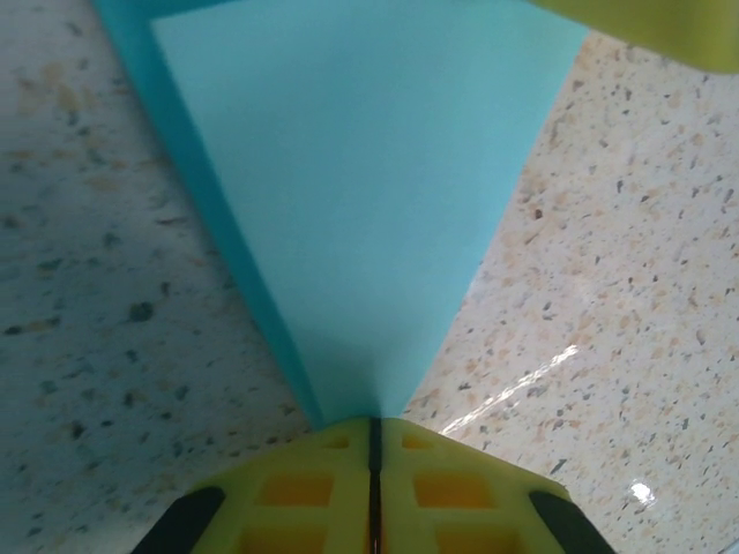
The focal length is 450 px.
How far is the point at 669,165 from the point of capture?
4.02 inches

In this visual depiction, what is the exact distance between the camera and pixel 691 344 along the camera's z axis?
12.6 centimetres

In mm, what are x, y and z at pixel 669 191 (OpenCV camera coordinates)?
(70, -20, 105)

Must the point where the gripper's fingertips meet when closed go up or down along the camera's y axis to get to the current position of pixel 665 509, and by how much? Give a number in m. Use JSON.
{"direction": "down", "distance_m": 0.043}

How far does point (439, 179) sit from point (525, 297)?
0.113ft

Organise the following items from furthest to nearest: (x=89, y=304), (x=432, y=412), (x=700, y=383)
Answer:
(x=700, y=383) > (x=432, y=412) > (x=89, y=304)

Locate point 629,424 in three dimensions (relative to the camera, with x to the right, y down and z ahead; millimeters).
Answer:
(74, 42, 127)

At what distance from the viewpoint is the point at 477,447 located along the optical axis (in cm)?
10.8

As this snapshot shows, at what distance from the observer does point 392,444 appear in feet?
0.250

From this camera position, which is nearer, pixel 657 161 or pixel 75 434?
pixel 75 434

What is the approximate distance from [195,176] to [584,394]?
0.106m

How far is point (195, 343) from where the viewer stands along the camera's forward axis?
0.076m

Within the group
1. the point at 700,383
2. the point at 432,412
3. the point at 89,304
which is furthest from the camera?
the point at 700,383

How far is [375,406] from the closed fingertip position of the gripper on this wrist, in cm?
0.7

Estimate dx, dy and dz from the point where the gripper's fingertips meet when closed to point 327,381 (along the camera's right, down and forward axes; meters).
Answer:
(-0.009, -0.014, -0.006)

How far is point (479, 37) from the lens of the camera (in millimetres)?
80

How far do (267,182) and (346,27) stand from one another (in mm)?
28

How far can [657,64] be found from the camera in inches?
3.63

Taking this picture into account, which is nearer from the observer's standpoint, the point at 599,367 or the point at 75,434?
the point at 75,434

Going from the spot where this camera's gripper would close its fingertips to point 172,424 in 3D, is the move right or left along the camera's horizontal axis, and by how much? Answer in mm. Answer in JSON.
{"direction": "left", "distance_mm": 36}

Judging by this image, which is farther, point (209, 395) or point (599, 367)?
point (599, 367)

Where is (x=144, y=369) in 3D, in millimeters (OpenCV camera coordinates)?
(-38, 16, 75)

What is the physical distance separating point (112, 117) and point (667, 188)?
4.48 inches

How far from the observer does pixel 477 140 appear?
0.085 meters

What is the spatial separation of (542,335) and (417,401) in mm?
33

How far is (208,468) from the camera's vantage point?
84 millimetres

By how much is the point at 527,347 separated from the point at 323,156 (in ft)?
0.210
